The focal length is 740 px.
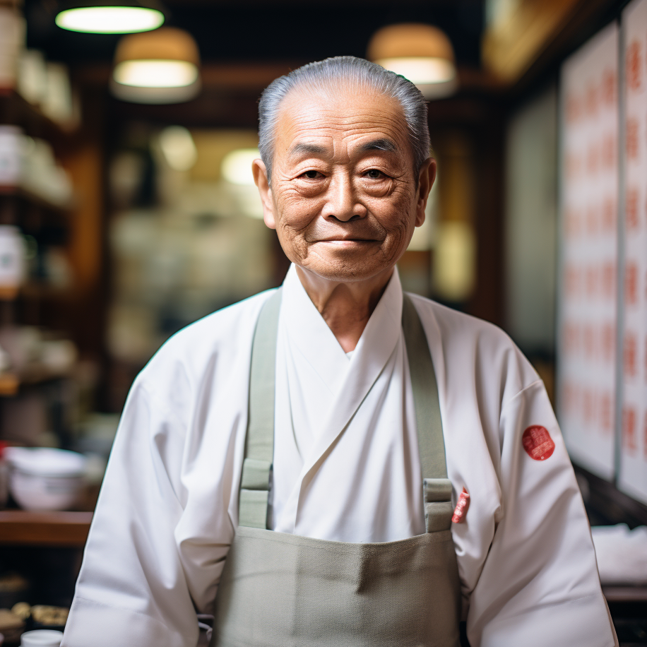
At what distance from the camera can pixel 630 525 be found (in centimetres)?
259

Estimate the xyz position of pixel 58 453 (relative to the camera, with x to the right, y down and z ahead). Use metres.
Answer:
(-0.98, 0.48, 2.75)

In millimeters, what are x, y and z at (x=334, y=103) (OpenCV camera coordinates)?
(20, -403, 1351)

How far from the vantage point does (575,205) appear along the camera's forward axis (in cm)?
337

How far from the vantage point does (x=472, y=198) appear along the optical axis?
16.8 feet

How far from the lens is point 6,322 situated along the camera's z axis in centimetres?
335

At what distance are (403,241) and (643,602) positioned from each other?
57.0 inches

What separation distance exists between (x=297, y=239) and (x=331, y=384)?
305mm

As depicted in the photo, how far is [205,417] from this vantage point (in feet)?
4.85

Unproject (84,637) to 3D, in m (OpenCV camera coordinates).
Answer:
(-0.45, 0.59, 1.41)

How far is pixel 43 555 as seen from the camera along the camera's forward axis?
2616 millimetres

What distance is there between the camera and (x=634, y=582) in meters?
2.19

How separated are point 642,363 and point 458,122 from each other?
295 centimetres

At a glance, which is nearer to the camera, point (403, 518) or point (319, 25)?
point (403, 518)

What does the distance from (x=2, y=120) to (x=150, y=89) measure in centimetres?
104

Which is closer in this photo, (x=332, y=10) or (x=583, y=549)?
(x=583, y=549)

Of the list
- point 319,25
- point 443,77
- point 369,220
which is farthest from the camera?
point 319,25

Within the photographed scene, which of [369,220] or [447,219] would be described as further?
[447,219]

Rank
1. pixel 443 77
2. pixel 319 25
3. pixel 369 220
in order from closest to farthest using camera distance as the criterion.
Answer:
1. pixel 369 220
2. pixel 443 77
3. pixel 319 25

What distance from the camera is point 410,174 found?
1417 mm

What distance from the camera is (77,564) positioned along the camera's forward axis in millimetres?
2578

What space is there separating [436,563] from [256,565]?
1.12 feet

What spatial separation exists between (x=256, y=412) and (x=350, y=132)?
1.86ft
